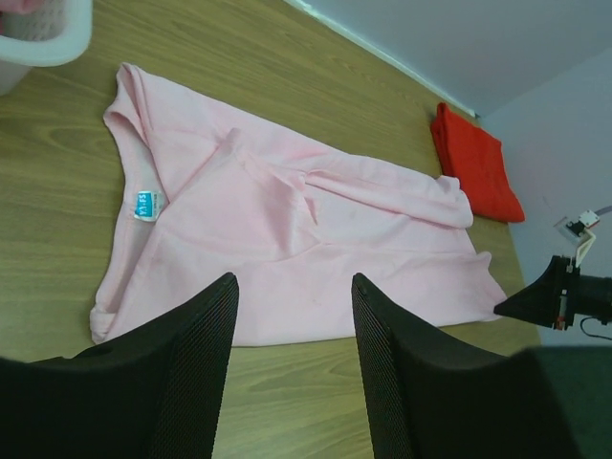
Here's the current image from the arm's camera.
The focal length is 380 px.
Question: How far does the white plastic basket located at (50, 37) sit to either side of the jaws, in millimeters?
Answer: 152 millimeters left or so.

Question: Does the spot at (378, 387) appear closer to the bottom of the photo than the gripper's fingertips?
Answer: Yes.

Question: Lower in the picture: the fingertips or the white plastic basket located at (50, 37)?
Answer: The fingertips are lower in the picture.

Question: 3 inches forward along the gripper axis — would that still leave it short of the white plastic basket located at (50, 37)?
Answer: Yes

